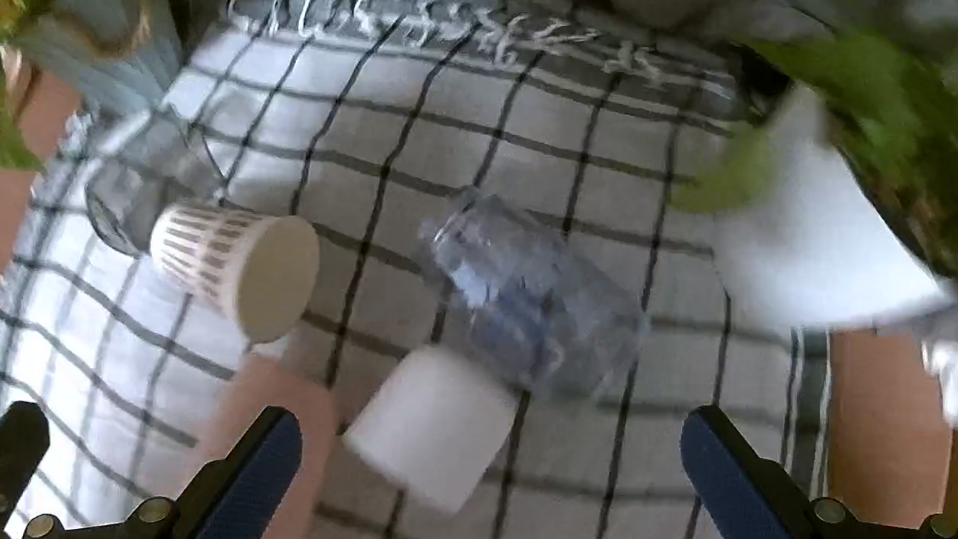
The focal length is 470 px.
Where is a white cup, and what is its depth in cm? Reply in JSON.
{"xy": [430, 432], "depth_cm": 19.6}
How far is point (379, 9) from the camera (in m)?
0.33
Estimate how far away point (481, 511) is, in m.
0.24
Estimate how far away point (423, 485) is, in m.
0.19
